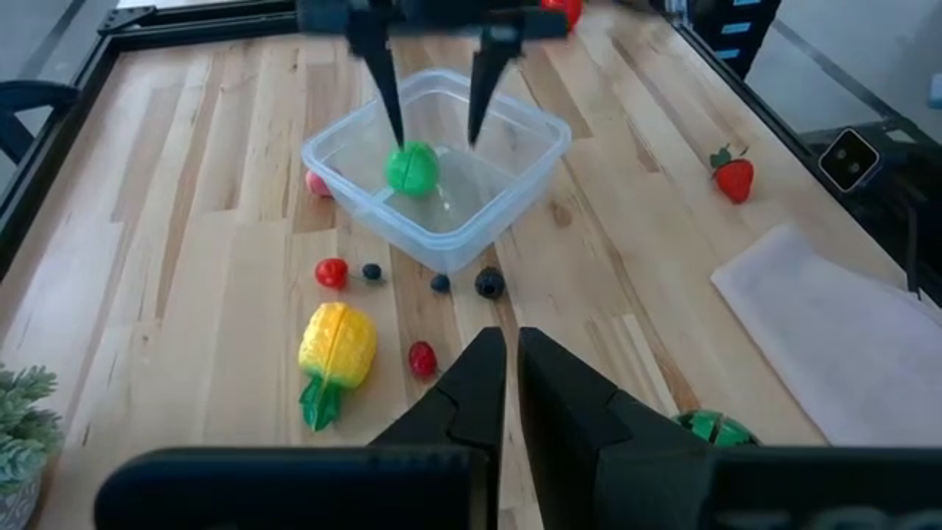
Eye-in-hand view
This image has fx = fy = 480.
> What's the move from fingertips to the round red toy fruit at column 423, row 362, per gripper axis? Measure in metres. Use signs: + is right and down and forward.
-0.046, +0.117, +0.189
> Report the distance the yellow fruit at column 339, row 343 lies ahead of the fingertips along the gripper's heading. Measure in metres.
0.174
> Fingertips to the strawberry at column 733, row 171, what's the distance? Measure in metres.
0.398
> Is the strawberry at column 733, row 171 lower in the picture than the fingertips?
no
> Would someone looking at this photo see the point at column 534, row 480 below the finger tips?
yes
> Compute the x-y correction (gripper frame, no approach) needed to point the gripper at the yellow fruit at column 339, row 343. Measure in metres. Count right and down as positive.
-0.097, +0.094
